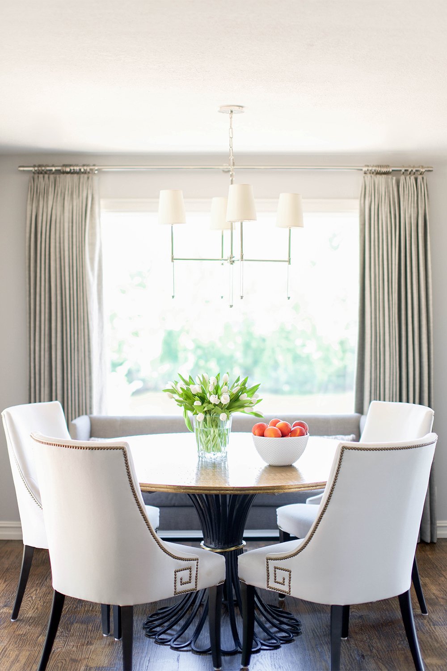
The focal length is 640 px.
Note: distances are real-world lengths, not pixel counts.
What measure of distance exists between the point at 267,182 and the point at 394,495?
2890mm

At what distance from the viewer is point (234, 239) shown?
17.5 feet

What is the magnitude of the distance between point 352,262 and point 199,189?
4.82 ft

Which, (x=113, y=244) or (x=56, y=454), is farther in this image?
(x=113, y=244)

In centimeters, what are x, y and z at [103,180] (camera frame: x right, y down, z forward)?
(-86, -112, 457)

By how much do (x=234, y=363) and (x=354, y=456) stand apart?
3.71 metres

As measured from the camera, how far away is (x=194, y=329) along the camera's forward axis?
219 inches

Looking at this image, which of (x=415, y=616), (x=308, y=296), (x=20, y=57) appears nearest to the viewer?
(x=20, y=57)

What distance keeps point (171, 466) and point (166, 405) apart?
2.74 m

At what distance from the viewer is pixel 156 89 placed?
308cm

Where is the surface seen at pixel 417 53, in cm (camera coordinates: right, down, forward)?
(81, -117, 264)

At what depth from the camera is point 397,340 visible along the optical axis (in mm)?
4516

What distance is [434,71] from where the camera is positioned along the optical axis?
113 inches

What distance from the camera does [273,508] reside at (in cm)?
416

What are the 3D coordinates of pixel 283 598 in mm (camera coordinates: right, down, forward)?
(316, 1393, 3367)

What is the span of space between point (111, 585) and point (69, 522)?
0.27m

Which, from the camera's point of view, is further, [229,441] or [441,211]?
[441,211]

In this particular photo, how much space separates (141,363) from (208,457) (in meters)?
2.57

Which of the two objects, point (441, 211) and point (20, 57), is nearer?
point (20, 57)

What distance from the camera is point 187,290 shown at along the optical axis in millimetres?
5605

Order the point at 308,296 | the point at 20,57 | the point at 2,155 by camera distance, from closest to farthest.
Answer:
the point at 20,57
the point at 2,155
the point at 308,296

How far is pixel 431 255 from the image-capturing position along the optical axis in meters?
4.64

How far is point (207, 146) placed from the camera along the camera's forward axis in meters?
4.28
